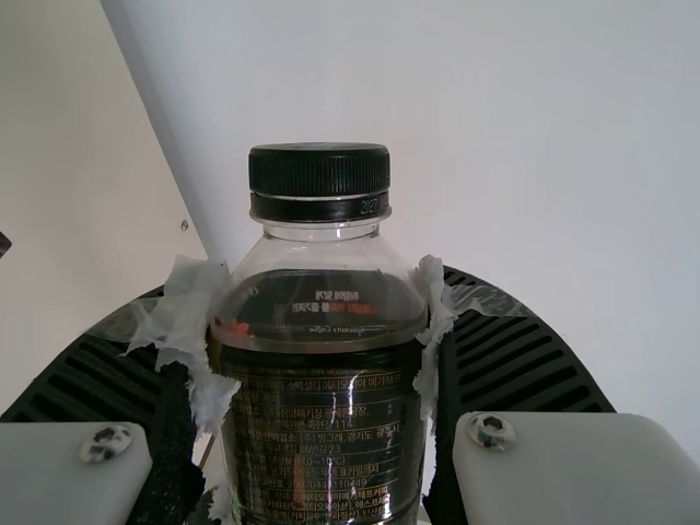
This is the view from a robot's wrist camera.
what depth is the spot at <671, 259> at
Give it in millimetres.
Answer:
530 mm.
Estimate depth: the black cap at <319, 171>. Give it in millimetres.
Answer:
98 mm.
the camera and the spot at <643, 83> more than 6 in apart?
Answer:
Yes.
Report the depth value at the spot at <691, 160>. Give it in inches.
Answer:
17.3 in.
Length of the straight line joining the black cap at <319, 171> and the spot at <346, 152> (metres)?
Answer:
0.007 m.
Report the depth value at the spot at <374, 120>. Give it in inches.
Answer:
17.1 in.
